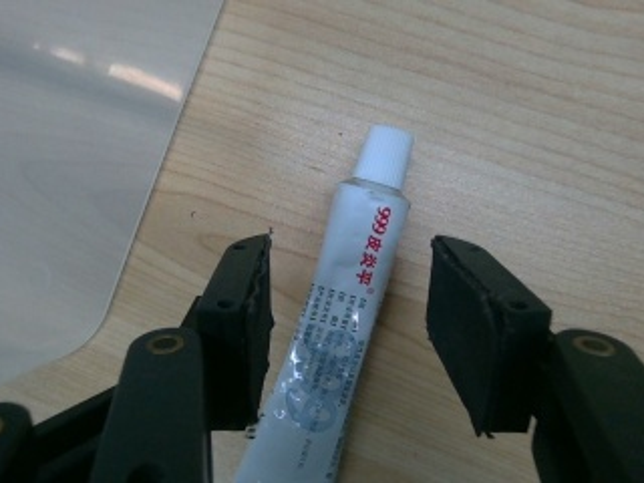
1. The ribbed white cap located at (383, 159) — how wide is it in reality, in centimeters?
Around 1.3 centimeters.
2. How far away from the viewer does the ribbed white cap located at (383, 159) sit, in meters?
Around 0.123 meters.
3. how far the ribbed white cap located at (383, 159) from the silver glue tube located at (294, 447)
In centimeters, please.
Around 8.7 centimeters.
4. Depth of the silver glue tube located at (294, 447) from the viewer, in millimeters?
Around 126 millimeters.
